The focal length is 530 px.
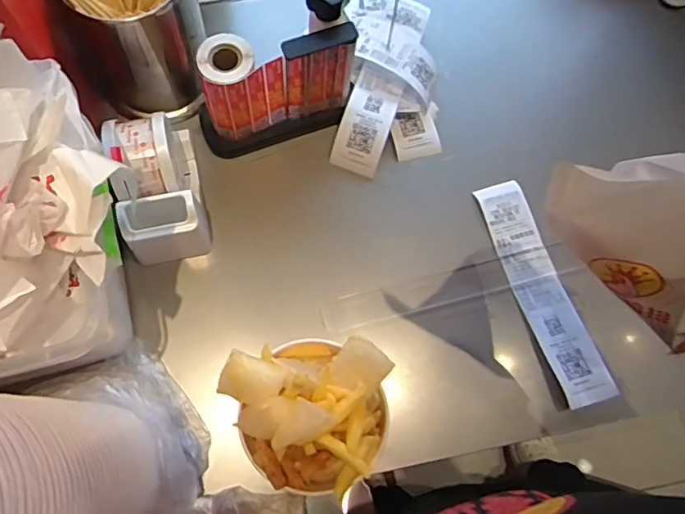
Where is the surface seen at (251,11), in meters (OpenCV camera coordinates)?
(-0.127, -0.343, 0.730)

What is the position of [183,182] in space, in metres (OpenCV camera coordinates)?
(-0.181, -0.086, 0.593)

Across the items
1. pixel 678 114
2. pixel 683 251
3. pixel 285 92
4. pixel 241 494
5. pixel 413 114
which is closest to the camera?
pixel 683 251

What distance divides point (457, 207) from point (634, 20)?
421 millimetres

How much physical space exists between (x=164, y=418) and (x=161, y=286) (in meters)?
0.146

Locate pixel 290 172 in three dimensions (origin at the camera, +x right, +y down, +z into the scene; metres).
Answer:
(-0.069, -0.110, 0.686)

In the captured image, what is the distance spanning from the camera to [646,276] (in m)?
0.325

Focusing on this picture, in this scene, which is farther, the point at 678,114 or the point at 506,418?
the point at 678,114

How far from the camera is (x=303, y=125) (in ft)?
2.080

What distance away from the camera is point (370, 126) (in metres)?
0.616

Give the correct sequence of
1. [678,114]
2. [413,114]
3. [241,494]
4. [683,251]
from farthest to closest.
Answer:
[678,114] > [413,114] > [241,494] > [683,251]

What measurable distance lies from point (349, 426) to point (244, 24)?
57.7 centimetres

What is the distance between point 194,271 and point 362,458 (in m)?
0.355

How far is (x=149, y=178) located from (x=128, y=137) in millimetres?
45

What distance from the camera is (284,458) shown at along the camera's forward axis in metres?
0.448

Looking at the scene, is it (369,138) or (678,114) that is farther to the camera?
(678,114)

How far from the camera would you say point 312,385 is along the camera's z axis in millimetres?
443

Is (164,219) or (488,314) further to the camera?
(488,314)

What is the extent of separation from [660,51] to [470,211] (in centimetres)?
41.1

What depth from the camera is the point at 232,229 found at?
69.7cm

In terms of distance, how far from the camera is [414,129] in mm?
645

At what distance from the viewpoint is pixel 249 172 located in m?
0.692

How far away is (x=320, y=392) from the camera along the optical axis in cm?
44.0
